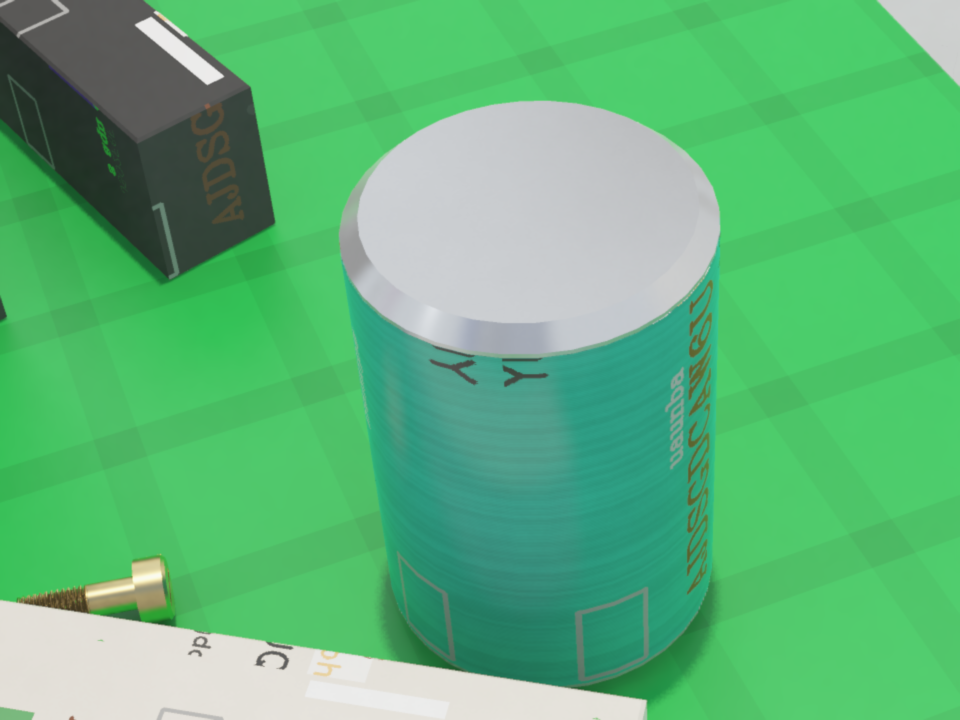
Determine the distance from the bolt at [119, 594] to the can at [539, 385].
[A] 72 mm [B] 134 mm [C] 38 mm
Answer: [B]
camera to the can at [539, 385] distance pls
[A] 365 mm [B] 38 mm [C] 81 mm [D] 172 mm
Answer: [A]
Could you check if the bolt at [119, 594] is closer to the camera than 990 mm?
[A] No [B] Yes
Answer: [B]
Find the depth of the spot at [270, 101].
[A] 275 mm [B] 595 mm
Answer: [B]
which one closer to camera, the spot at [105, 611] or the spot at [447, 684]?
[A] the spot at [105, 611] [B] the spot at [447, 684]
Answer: [B]
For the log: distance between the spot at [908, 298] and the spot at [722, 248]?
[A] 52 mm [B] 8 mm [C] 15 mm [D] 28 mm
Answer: [A]
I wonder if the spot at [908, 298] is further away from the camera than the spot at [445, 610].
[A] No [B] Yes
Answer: [B]
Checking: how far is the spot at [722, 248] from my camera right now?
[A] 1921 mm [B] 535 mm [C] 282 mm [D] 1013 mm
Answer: [B]
